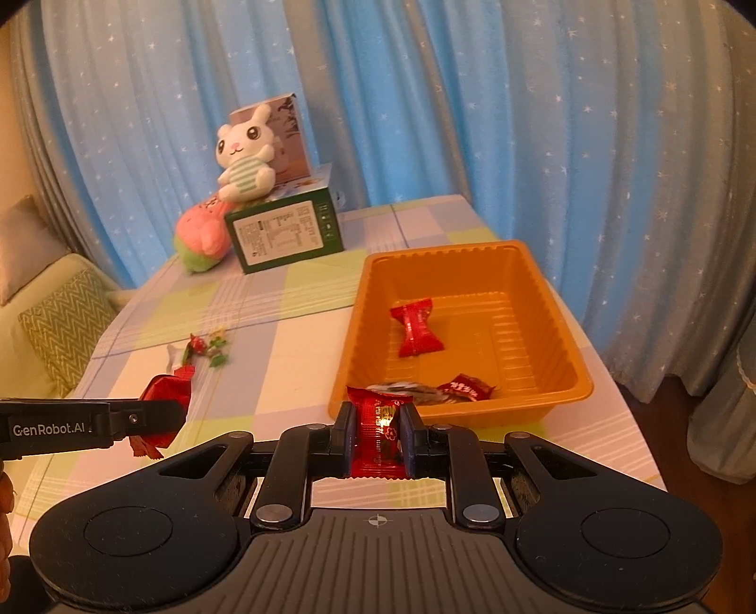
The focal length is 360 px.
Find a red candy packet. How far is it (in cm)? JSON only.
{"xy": [418, 337], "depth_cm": 39.3}
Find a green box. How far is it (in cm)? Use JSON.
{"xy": [289, 226], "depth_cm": 61.2}
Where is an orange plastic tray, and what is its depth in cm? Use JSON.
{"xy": [502, 329], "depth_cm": 41.1}
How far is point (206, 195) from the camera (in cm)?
94.5
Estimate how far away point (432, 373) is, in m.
0.378
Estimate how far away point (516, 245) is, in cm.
43.6
